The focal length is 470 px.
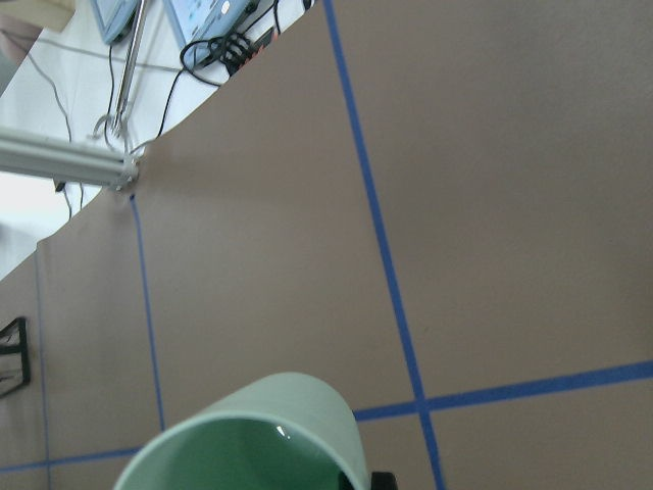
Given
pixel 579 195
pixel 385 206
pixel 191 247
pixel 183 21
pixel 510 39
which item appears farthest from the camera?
pixel 183 21

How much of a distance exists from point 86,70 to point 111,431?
86.0cm

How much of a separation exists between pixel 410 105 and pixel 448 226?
0.112 meters

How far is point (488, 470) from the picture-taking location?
34.7 centimetres

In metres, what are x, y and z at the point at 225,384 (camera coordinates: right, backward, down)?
(-0.117, -0.545, 0.163)

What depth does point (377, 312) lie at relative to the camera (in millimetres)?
417

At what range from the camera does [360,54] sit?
44.5 centimetres

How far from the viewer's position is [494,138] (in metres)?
0.359

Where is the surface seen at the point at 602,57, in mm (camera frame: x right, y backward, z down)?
(185, -315, -125)

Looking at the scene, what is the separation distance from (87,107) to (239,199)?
0.787m

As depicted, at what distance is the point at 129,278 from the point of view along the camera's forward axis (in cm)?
70.2

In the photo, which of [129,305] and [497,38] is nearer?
[497,38]

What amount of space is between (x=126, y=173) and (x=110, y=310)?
21.8cm

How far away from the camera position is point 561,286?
12.72 inches

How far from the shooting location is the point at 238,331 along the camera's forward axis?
1.757ft

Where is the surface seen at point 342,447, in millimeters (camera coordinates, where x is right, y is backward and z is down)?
(5, -154, 67)

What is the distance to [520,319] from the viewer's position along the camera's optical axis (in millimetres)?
339

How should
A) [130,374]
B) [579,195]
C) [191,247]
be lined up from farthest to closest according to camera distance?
[130,374] → [191,247] → [579,195]

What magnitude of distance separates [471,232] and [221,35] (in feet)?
1.788

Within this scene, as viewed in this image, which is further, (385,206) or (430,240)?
(385,206)

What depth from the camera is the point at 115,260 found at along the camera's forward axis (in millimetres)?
730

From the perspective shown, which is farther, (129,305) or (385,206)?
(129,305)

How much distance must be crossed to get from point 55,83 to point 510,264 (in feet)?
4.339
